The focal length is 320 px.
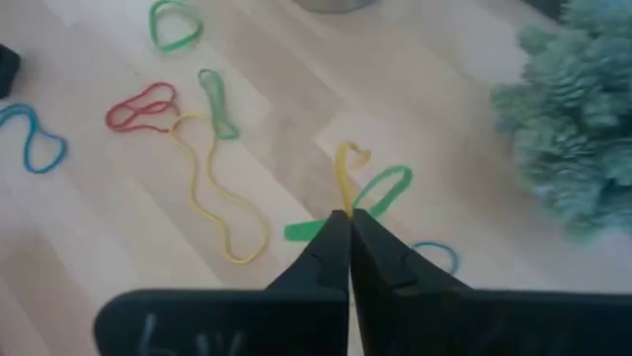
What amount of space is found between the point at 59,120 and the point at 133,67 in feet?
0.293

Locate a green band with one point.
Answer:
[383,188]

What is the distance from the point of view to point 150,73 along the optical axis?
0.322 metres

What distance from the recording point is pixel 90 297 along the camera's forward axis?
273 mm

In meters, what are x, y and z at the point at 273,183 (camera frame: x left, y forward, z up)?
(0.036, 0.284, -0.004)

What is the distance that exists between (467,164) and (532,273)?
9.7 cm

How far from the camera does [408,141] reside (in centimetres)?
28.2

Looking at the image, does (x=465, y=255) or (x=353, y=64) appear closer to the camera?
(x=465, y=255)

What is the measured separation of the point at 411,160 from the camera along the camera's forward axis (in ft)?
0.910

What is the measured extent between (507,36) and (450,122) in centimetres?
10.3

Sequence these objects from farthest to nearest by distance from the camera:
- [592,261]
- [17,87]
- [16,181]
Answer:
[17,87] → [16,181] → [592,261]

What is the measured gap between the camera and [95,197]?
29.5 centimetres

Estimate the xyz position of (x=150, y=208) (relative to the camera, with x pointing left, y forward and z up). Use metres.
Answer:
(0.147, 0.288, -0.026)

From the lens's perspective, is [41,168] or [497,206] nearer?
[497,206]

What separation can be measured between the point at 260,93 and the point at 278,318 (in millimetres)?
292

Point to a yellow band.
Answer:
[345, 173]

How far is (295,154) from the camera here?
28.8 centimetres

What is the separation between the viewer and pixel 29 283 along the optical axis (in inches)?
11.06

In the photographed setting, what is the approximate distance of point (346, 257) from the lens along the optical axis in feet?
0.246
